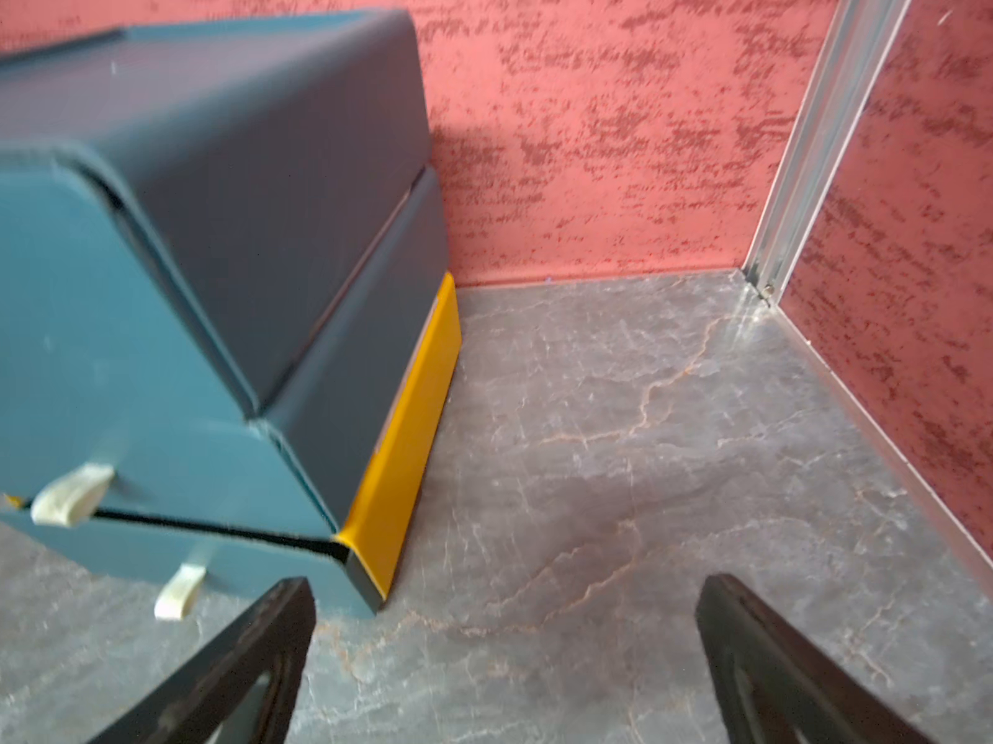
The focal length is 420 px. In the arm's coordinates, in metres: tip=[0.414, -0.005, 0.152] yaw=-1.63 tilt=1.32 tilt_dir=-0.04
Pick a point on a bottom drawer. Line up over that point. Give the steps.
Bottom drawer: pixel (119, 546)
Spot straight below the gripper: (524, 741)
Error right in the image ≈ -0.203 m
Error up in the image ≈ 0.064 m
Image right, in the arm's axes = (cos(yaw), sin(yaw)) = (cos(-1.63), sin(-1.63)) = (-0.059, -0.998)
Image up, in the arm's axes = (-sin(yaw), cos(yaw)) = (0.998, -0.059)
Move = error right × image right + error up × image up = -0.203 × (-0.059, -0.998) + 0.064 × (0.998, -0.059) = (0.076, 0.199) m
New position = tip + move = (0.414, -0.005) + (0.076, 0.199) = (0.490, 0.194) m
Distance to move = √(0.076² + 0.199²) = 0.213 m
Lined up before moving (within 0.02 m)? 0.213 ≥ 0.02, so no
